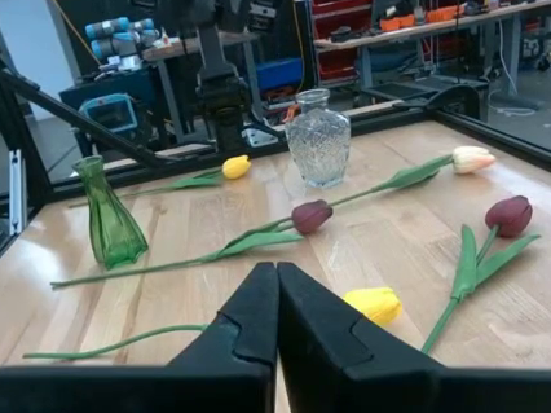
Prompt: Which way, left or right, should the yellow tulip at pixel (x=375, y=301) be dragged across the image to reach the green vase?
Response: left

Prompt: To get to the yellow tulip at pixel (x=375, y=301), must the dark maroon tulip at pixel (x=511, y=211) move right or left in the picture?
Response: left

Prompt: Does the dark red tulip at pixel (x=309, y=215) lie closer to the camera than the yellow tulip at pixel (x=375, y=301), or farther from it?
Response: farther

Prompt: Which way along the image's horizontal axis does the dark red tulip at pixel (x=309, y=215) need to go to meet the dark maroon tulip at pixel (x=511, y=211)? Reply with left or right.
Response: right

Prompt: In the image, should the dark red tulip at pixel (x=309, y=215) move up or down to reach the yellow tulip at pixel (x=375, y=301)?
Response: down

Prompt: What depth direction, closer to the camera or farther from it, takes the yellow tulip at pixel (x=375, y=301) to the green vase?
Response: farther

